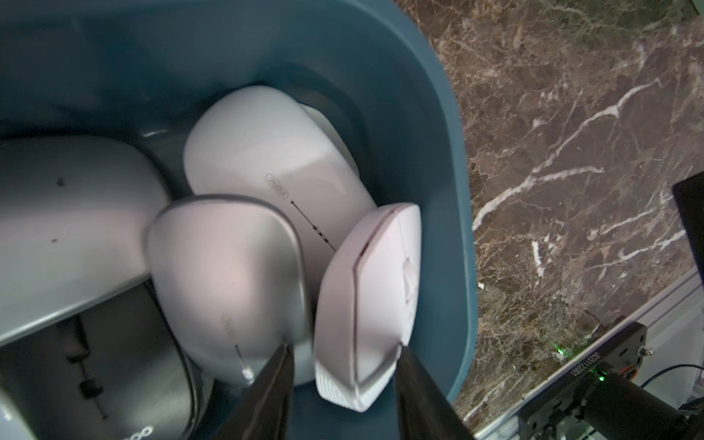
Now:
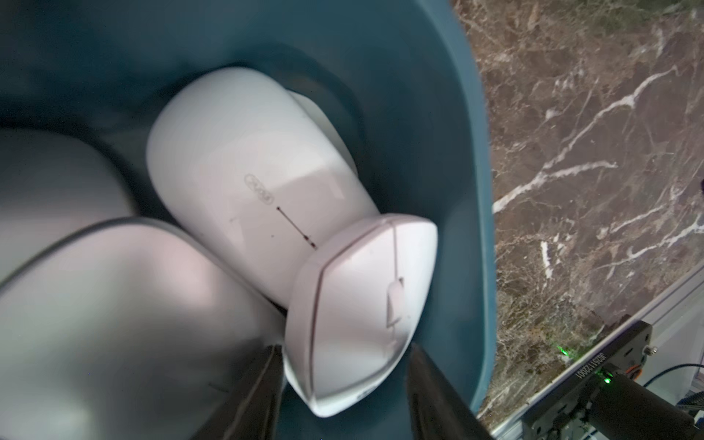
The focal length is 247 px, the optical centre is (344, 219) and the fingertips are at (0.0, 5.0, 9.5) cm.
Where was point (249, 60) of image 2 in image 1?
[269, 79]
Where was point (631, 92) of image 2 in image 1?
[615, 103]
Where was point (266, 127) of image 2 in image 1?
[283, 135]
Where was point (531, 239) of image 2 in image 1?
[522, 238]
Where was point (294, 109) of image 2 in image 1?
[305, 119]
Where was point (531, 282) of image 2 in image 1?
[524, 280]
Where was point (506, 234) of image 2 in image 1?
[498, 233]
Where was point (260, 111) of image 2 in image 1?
[278, 121]
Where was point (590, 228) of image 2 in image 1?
[579, 229]
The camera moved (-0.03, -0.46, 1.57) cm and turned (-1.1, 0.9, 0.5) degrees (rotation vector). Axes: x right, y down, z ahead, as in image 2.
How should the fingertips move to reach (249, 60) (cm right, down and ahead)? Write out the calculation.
Same point in image 1: (269, 79)
Lens distortion: small
Without the rotation = (269, 79) rotated by (1.1, -0.9, -0.5) degrees = (263, 73)
Disparity in x = 263 - 249 = 14 px
Pixels from centre = 263 - 344 = -81 px
Depth = (focal length * move right - pixels from centre * move ahead) / disparity = (247 * (-0.03) - (-81) * 1.57) / 14 = (-7.41 - (-127.17)) / 14 = 119.76 / 14 = 8.6 cm
Right of the camera ~ -3.3 cm
Down from the camera ~ -5.2 cm
Offset = (right, down, depth) - fingertips = (-3.3, -5.2, 8.6) - (0.0, 5.0, 9.5) = (-3.3, -10.2, -0.9) cm
Is that point where the fingertips would close? no
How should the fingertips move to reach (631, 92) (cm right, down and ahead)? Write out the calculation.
Same point in image 1: (615, 103)
Lens distortion: small
Without the rotation = (615, 103) rotated by (1.1, -0.9, -0.5) degrees = (608, 97)
Disparity in x = 608 - 631 = -23 px
Pixels from centre = 608 - 344 = 264 px
Depth = (focal length * move right - pixels from centre * move ahead) / disparity = (247 * (-0.03) - 264 * 1.57) / (-23) = (-7.41 - 414.48) / (-23) = -421.89 / (-23) = 18.3 cm
Right of the camera ~ 21.4 cm
Down from the camera ~ -8.8 cm
Offset = (right, down, depth) - fingertips = (21.4, -8.8, 18.3) - (0.0, 5.0, 9.5) = (21.4, -13.8, 8.8) cm
Is that point where the fingertips would close? no
